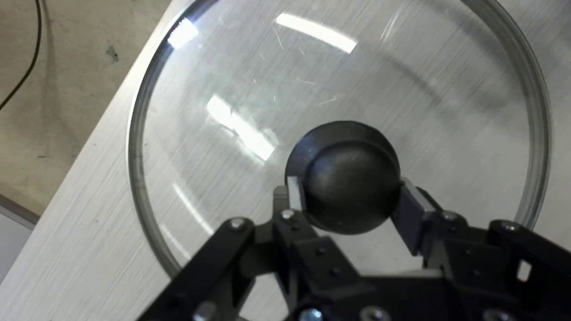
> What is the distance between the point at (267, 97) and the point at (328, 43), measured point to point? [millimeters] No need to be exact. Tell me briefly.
60 mm or so.
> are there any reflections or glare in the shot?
yes, bright glare on the glass
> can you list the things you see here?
a clear glass lid with a black knob, a black gripper, a brushed metal-looking surface, a bit of floor and a dark cable.
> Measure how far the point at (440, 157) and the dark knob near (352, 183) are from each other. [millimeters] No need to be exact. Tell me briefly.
Around 154 mm.
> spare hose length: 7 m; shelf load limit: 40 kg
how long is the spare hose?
7 m
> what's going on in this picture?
a black robotic gripper is at the round black knob of a clear glass lid resting on a brushed, silvery surface.
